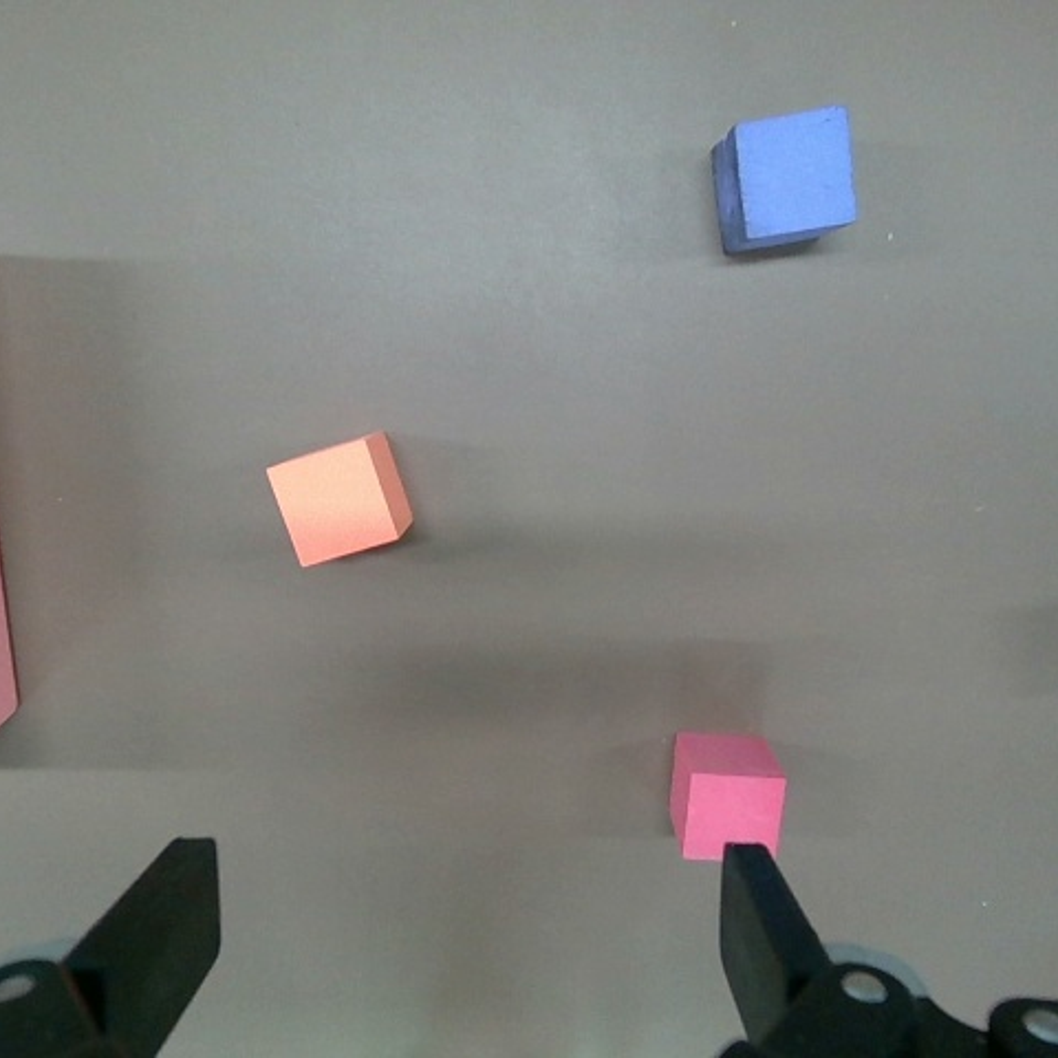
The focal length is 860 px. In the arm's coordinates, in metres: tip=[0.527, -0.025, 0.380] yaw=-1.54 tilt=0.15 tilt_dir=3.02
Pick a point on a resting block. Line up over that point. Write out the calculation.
Resting block: at (340, 497)
Going straight down, the gripper lands at: (524, 491)
Offset right in the picture ≈ -0.101 m
Offset up in the picture ≈ 0.010 m
Picture right, in the arm's axes = (cos(yaw), sin(yaw)) = (cos(-1.54), sin(-1.54)) = (0.031, -1.000)
Picture up, in the arm's axes = (-sin(yaw), cos(yaw)) = (1.000, 0.031)
Move = offset right × picture right + offset up × picture up = -0.101 × (0.031, -1.000) + 0.010 × (1.000, 0.031) = (0.007, 0.101) m
New position = tip + move = (0.527, -0.025) + (0.007, 0.101) = (0.534, 0.076) m
Distance to move = √(0.007² + 0.101²) = 0.101 m
Already lined up (within 0.02 m)? 0.101 ≥ 0.02, so no
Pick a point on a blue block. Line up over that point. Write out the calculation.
Blue block: at (781, 170)
Going straight down, the gripper lands at: (524, 491)
Offset right in the picture ≈ 0.139 m
Offset up in the picture ≈ 0.178 m
Picture right, in the arm's axes = (cos(yaw), sin(yaw)) = (cos(-1.54), sin(-1.54)) = (0.031, -1.000)
Picture up, in the arm's axes = (-sin(yaw), cos(yaw)) = (1.000, 0.031)
Move = offset right × picture right + offset up × picture up = 0.139 × (0.031, -1.000) + 0.178 × (1.000, 0.031) = (0.182, -0.133) m
New position = tip + move = (0.527, -0.025) + (0.182, -0.133) = (0.709, -0.158) m
Distance to move = √(0.182² + (-0.133)²) = 0.225 m
Already lined up (within 0.02 m)? 0.225 ≥ 0.02, so no
